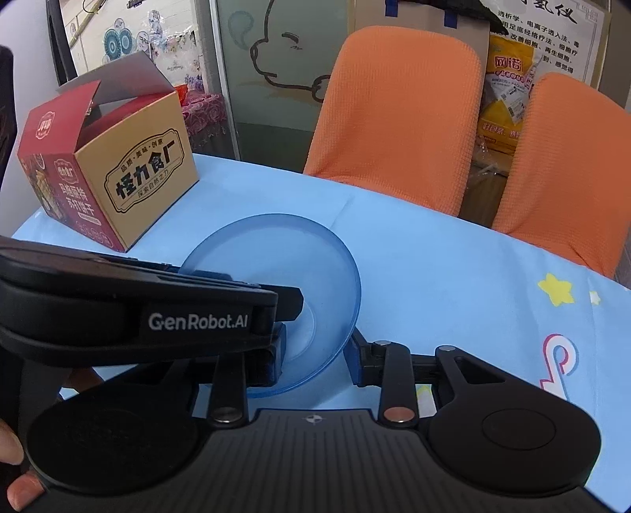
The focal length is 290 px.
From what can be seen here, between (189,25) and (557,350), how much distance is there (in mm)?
1833

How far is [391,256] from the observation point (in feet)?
0.705

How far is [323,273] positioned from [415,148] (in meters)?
0.533

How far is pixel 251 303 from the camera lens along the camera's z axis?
0.082m

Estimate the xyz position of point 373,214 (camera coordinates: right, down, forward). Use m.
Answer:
(0.050, -0.036, 0.248)

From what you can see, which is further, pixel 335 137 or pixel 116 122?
pixel 335 137

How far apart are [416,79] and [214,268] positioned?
0.581m

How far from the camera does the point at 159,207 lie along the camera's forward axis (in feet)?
0.843

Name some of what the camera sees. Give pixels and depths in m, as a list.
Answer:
- table (453, 268): 0.205 m

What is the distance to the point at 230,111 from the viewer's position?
4.629 ft

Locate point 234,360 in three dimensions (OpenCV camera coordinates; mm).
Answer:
(-24, 30, 80)

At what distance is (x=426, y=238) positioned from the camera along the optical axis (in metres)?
0.226

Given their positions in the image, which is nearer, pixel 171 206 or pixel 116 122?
pixel 116 122

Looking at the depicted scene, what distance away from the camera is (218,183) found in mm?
295

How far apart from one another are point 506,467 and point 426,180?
62.0 cm

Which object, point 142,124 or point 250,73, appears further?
point 250,73

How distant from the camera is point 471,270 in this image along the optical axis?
0.202m

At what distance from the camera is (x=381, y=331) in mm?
174
